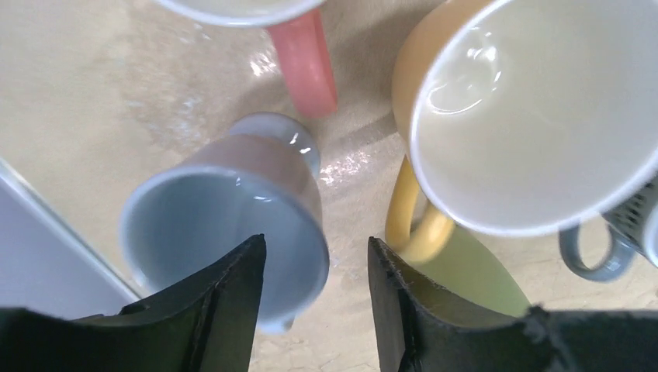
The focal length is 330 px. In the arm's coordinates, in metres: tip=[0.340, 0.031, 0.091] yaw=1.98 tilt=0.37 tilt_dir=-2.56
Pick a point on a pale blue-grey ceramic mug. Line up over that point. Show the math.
Pale blue-grey ceramic mug: at (213, 197)
Where the gripper would land: (316, 243)
Gap right in the picture: about -0.060 m
Gap up in the picture: about 0.000 m
Picture right, in the arm's axes = (cos(yaw), sin(yaw)) = (cos(1.98), sin(1.98)) = (-0.398, 0.917)
Picture up, in the arm's axes = (-sin(yaw), cos(yaw)) = (-0.917, -0.398)
Move = gap right * picture right + gap up * picture up = -0.060 * (-0.398, 0.917) + 0.000 * (-0.917, -0.398) = (0.024, -0.055) m
Goal = tip + move = (0.340, 0.031) + (0.024, -0.055) = (0.364, -0.024) m
Distance to move = sqrt(0.024^2 + (-0.055)^2) = 0.060 m
Lined up before moving (within 0.02 m)? 0.060 >= 0.02, so no
